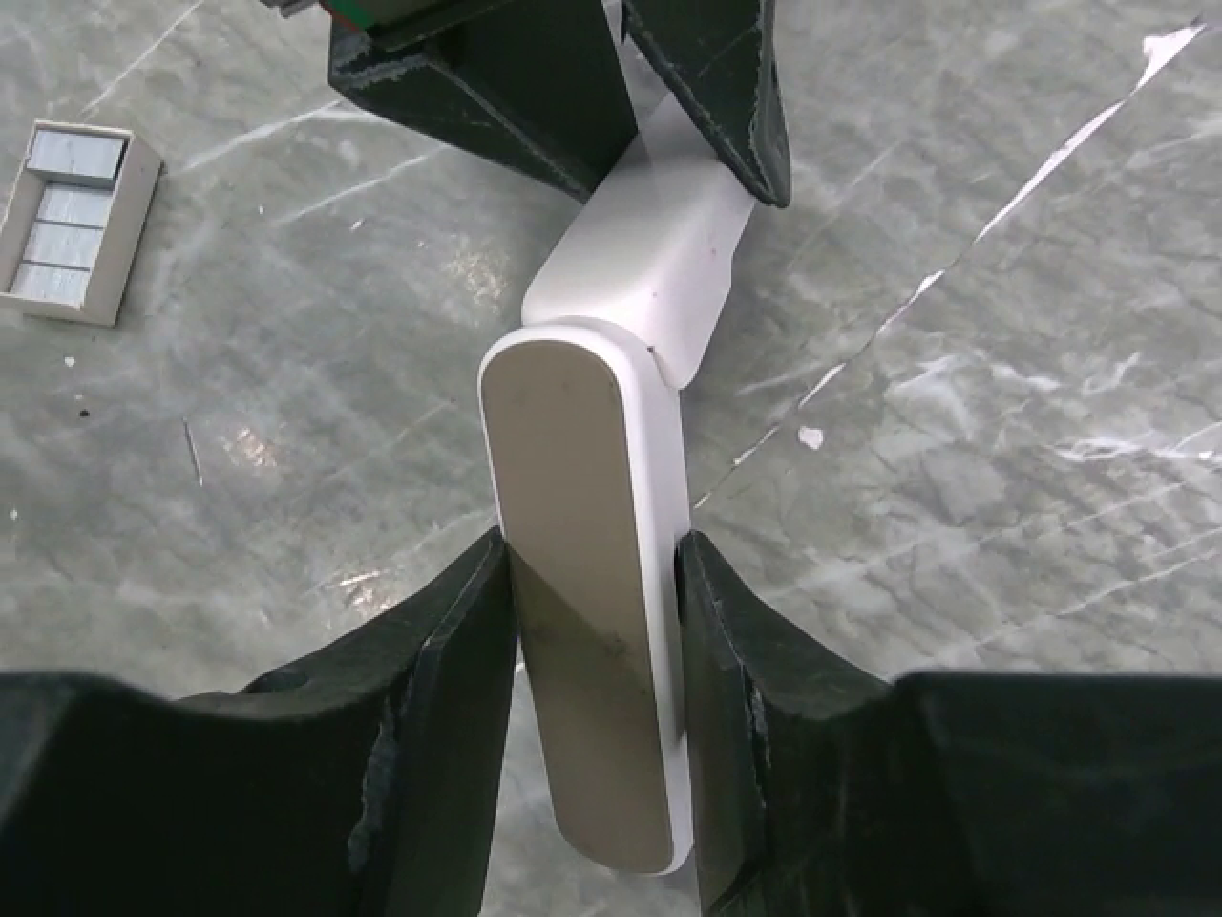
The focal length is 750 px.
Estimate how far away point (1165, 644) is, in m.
0.190
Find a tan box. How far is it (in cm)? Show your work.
Position in the image: (86, 180)
Opposite edges: (45, 316), (101, 128)
Apparent span = √((101 − 45)² + (316 − 128)²) = 196 px
Physical span ≈ 5.6 cm
Distance = focal length × physical span ÷ apparent span = 750 × 5.6 ÷ 196 = 21.4 cm
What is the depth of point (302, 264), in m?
0.215
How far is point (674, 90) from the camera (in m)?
0.121
